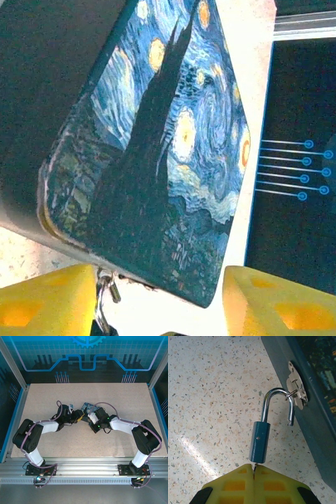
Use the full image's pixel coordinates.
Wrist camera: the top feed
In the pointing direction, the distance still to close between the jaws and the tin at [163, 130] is 45 millimetres.
